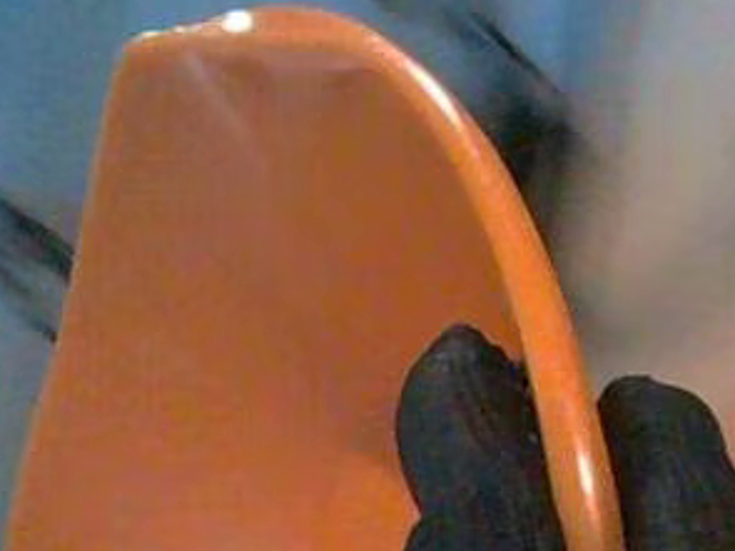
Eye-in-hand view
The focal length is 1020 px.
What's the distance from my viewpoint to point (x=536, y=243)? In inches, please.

3.5 in

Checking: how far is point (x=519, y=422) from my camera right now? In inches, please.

3.1 in

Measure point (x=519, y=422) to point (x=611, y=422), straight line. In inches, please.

0.3 in

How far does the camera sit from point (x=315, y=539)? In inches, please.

7.9 in

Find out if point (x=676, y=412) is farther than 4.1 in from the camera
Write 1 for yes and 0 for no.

0

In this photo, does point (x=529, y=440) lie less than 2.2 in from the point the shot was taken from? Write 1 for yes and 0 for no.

0

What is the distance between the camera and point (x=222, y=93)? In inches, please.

6.3 in

